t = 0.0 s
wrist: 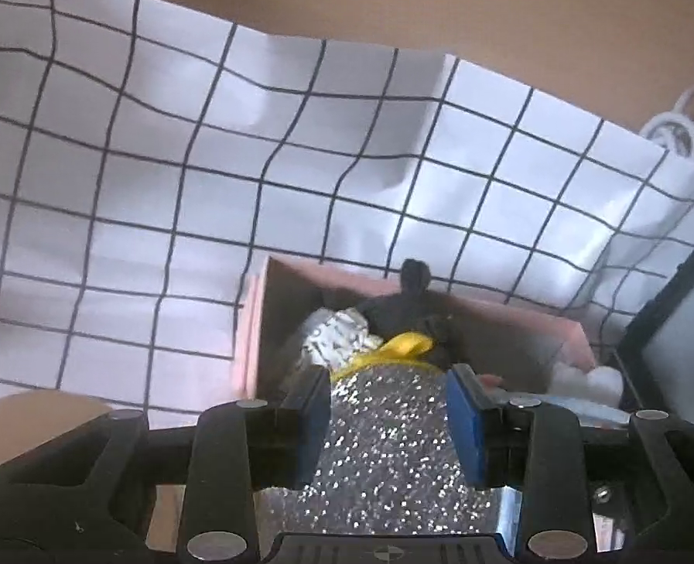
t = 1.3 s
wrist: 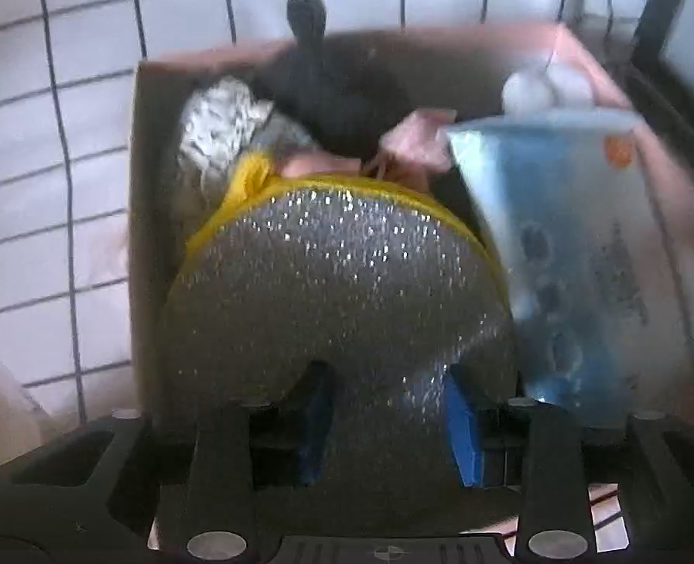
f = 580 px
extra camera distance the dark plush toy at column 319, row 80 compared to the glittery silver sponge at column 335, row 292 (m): 0.043
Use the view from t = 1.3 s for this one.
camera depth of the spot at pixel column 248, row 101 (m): 0.190
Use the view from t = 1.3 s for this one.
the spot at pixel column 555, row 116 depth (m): 0.195
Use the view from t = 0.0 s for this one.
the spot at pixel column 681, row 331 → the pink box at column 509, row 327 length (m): 0.139
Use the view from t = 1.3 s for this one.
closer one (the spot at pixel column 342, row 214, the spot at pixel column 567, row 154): spot at pixel column 342, row 214
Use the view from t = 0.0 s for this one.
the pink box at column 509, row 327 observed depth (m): 0.327
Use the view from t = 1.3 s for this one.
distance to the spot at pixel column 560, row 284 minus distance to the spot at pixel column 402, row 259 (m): 0.028
